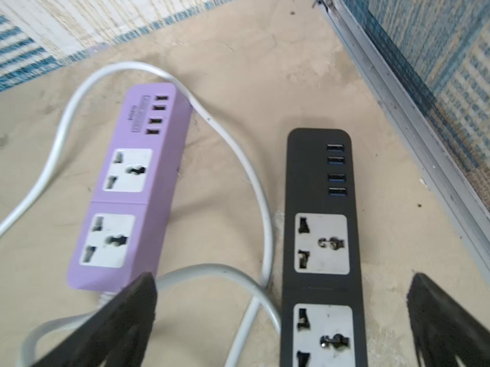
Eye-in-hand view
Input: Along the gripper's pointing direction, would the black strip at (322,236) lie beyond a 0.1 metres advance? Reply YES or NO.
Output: NO.
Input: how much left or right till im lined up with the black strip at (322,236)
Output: Close to 0.024 metres right.
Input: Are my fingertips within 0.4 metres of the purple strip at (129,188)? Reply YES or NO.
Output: YES.
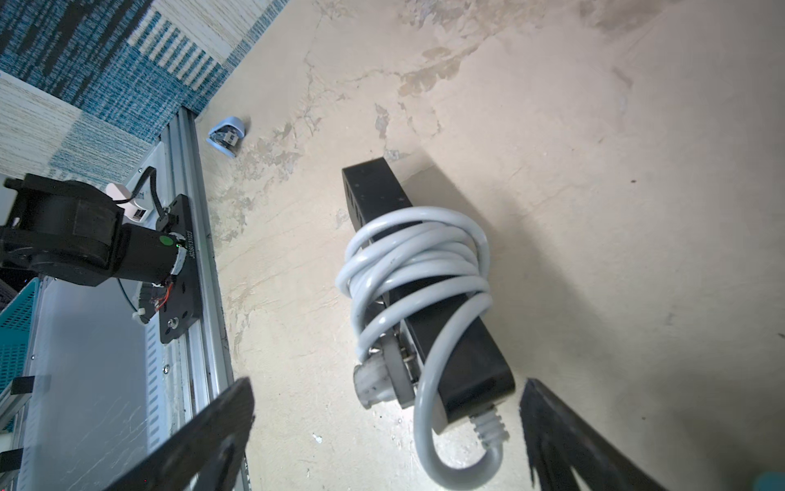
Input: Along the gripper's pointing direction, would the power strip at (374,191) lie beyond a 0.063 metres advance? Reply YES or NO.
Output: YES.
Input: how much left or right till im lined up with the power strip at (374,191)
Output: Close to 0.010 metres left.
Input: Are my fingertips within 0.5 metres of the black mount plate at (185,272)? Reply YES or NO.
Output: YES.
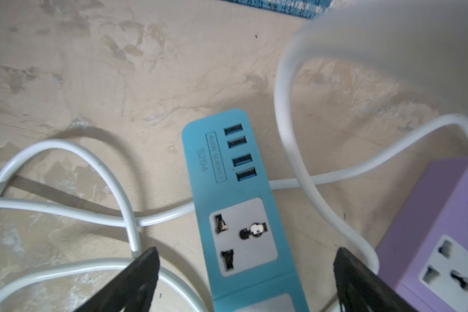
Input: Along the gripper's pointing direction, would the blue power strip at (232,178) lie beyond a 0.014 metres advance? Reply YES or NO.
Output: YES.
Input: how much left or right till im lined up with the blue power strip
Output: Close to 0.010 metres left.
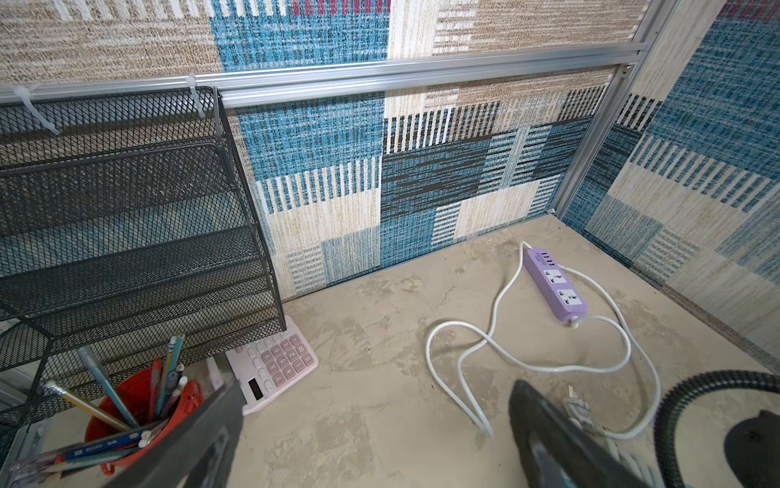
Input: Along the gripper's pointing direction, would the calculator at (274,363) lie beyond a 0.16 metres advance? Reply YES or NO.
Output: YES.
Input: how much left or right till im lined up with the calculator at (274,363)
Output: Close to 0.167 metres left.
